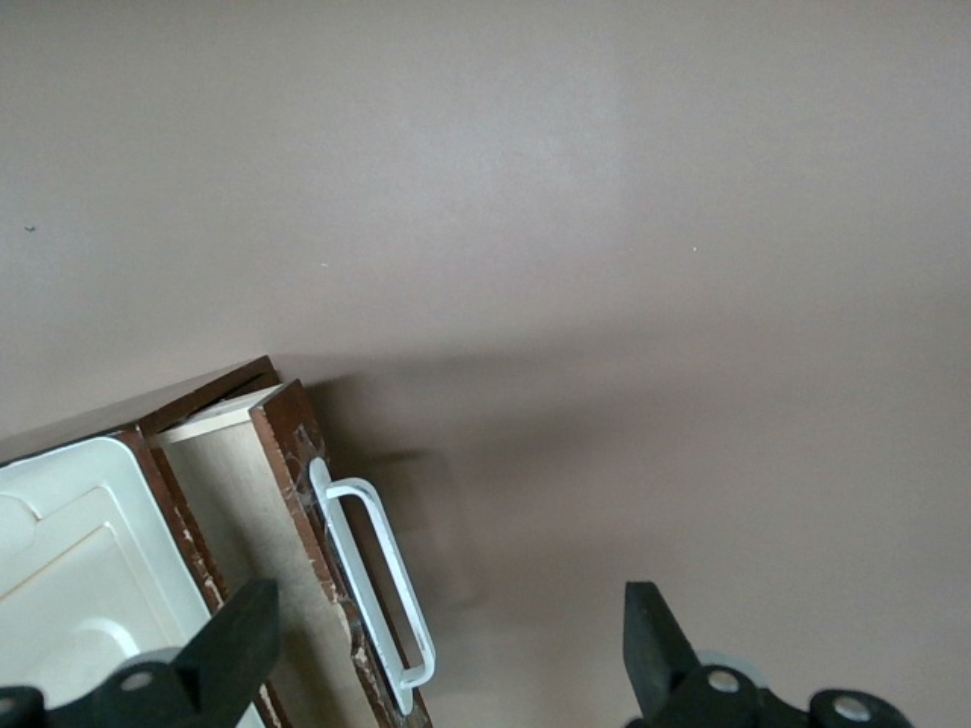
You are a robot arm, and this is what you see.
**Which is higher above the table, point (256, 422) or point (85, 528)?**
Of point (256, 422) and point (85, 528), point (85, 528) is higher.

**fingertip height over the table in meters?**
The fingertips are 0.380 meters off the table.

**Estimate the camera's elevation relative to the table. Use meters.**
The lens's height over the table is 0.525 meters.

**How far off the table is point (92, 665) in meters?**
Relative to the table, the height of point (92, 665) is 0.283 meters.

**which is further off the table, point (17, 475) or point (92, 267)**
The one that's higher is point (17, 475).

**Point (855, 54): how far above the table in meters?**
Measured up from the table, point (855, 54) is at 0.000 meters.

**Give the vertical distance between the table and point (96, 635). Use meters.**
Relative to the table, the height of point (96, 635) is 0.275 meters.

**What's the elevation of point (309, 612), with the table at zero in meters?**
Measured up from the table, point (309, 612) is at 0.166 meters.

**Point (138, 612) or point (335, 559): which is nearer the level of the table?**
The one that's lower is point (335, 559).

